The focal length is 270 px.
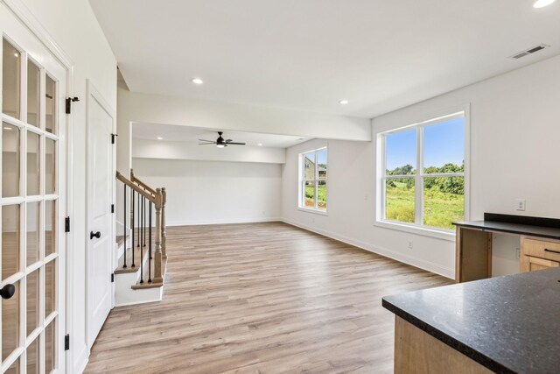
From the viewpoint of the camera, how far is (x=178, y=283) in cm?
366

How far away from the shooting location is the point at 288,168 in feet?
31.1

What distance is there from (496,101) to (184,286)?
181 inches

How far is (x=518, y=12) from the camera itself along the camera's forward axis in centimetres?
213

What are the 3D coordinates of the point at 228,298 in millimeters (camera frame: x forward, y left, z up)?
(3215, 604, -1311)

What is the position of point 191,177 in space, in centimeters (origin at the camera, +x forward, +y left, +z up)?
(889, 290, 31)

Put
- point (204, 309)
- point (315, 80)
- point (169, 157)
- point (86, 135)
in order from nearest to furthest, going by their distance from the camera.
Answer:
point (86, 135) < point (204, 309) < point (315, 80) < point (169, 157)

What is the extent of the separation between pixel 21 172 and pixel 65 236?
579mm

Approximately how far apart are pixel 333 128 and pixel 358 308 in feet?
10.8

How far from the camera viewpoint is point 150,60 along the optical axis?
9.95 ft

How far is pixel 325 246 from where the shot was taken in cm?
592

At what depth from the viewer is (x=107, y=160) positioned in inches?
105

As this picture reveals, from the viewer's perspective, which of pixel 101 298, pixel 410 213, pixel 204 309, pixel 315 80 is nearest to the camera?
pixel 101 298

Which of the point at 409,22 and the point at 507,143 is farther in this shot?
the point at 507,143

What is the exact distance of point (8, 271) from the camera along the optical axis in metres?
1.16

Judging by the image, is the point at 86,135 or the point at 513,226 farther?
the point at 513,226

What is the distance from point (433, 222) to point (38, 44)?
16.1 feet

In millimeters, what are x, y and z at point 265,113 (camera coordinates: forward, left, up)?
(4680, 248, 1262)

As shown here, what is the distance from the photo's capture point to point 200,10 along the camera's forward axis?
7.05 feet

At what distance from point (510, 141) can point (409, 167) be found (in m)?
1.62

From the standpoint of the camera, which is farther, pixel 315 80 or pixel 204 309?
pixel 315 80

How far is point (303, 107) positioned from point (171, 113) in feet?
7.00

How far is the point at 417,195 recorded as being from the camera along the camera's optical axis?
4574mm
